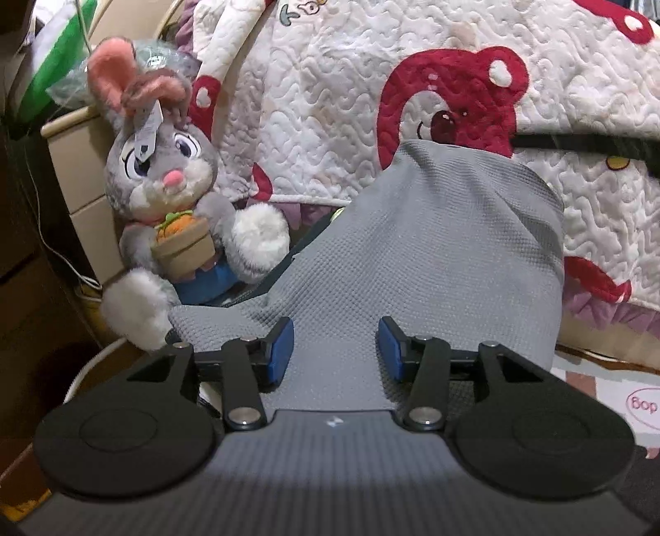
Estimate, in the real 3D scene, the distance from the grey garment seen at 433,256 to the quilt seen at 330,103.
approx. 33.5 cm
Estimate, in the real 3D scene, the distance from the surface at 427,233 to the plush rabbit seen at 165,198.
approx. 34.8 cm
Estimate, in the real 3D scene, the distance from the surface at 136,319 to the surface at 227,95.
approx. 38.9 cm
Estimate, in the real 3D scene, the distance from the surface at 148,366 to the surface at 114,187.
approx. 40.7 cm
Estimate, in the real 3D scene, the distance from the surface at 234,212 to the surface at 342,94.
approx. 23.5 cm
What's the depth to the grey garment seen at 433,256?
approx. 17.8 cm
